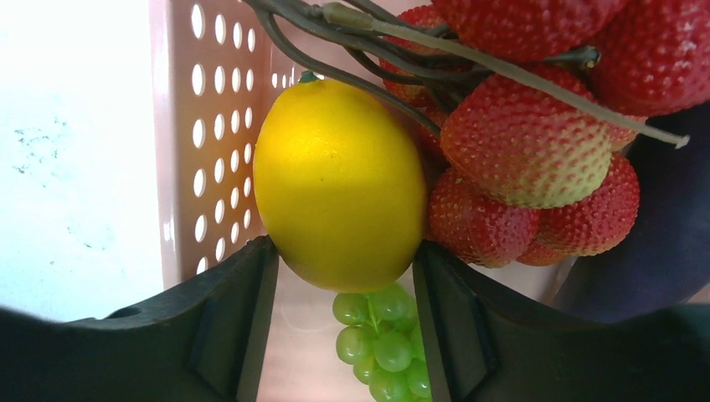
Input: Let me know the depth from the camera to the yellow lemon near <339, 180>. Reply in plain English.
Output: From where the picture was taken, the yellow lemon near <339, 180> is about 11.3 centimeters away.
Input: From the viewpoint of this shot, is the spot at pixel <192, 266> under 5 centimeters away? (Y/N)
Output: N
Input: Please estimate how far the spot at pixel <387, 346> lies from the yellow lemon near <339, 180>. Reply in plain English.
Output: The spot at pixel <387, 346> and the yellow lemon near <339, 180> sit about 9.9 centimeters from each other.
